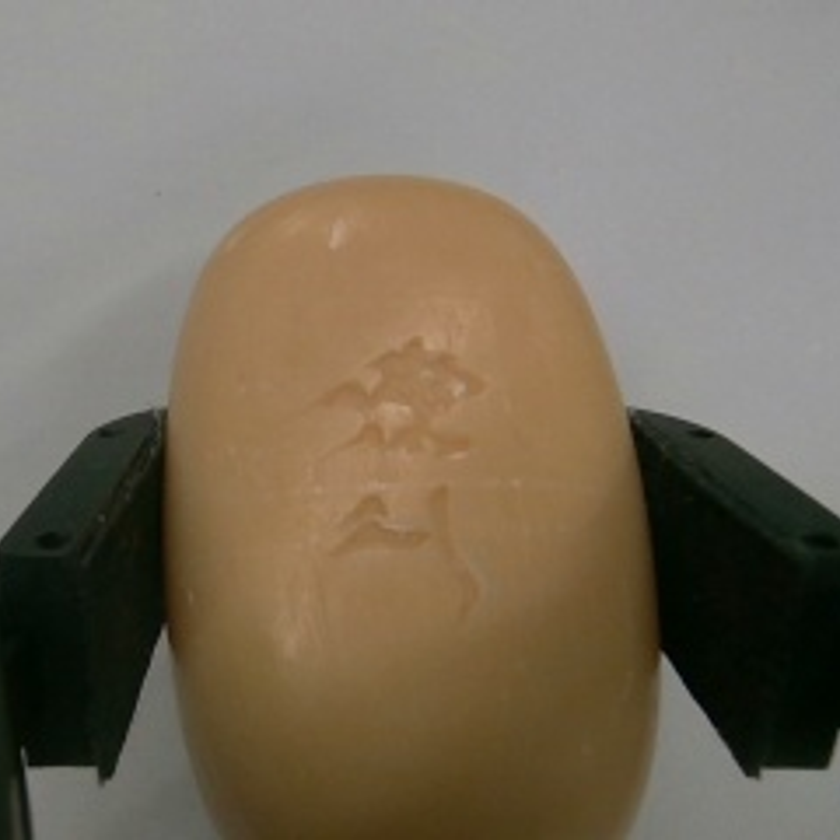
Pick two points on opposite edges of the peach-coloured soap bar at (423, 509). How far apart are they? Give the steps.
Physical size ≈ 5.1 cm
Endpoints: (169, 509), (642, 509)
Size in the image = 642 - 169 = 473 px
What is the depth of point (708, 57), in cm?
18.5
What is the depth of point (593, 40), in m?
0.187
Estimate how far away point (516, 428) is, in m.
0.079
